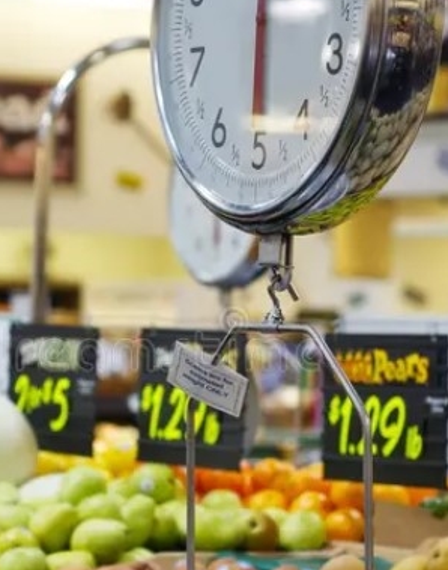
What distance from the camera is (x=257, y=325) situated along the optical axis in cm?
169

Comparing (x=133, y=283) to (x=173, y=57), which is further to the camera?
(x=133, y=283)

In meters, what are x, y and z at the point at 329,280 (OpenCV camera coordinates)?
(0.70, -0.03, 13.41)

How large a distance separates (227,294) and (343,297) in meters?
5.79

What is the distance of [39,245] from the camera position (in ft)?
17.0

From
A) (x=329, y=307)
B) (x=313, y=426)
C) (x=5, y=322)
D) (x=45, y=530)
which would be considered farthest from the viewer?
(x=329, y=307)

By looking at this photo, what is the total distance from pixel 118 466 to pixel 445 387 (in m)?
1.03

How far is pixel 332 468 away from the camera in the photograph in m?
3.37

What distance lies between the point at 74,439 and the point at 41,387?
0.47 feet

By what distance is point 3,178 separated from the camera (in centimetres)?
1355

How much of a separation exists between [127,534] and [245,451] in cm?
42

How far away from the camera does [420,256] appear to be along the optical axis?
576 inches

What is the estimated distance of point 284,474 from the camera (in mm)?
3989

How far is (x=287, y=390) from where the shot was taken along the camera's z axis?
37.6 ft

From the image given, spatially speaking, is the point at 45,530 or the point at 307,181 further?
the point at 45,530

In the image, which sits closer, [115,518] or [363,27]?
[363,27]

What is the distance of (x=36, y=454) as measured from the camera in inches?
161

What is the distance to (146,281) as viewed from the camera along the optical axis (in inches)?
542

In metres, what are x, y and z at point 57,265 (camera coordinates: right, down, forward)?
(-1.19, -0.14, 14.39)

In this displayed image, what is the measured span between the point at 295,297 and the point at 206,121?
35cm

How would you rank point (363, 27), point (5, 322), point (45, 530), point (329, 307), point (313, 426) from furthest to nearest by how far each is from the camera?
point (329, 307) → point (313, 426) → point (5, 322) → point (45, 530) → point (363, 27)

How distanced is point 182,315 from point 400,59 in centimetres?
986

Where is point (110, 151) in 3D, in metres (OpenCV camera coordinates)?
(-0.80, -0.94, 14.11)
